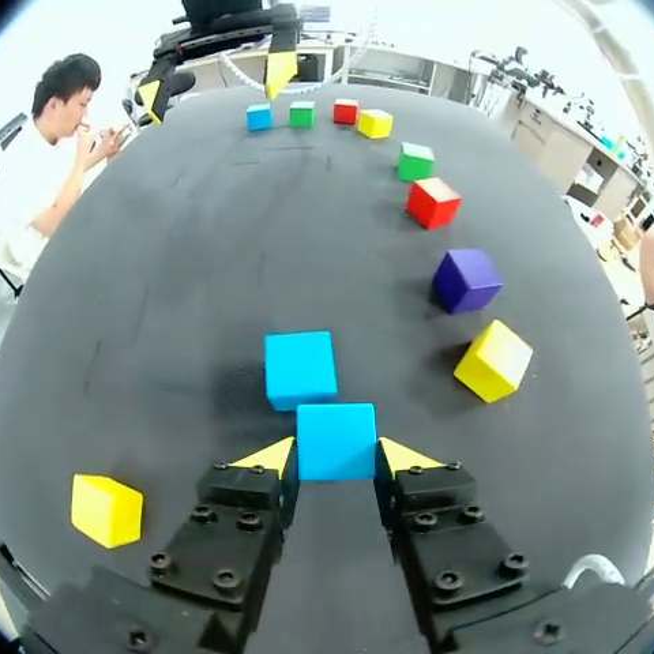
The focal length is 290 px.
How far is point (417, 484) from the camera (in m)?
0.07
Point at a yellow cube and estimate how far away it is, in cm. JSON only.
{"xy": [493, 364], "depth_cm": 13.3}
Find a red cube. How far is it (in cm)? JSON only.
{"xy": [433, 203], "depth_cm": 19.6}
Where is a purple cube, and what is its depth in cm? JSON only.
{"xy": [466, 279], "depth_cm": 15.8}
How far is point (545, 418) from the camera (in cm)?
15.0
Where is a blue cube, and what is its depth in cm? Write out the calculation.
Position in the image: (337, 435)
Edge pixels: (297, 442), (375, 442)
Apparent span = 375 - 297 = 78 px
True span ≈ 3.0 cm
Distance = focal length · true span / apparent span = 290 · 3.0 / 78 = 11.2 cm
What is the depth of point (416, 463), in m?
0.08
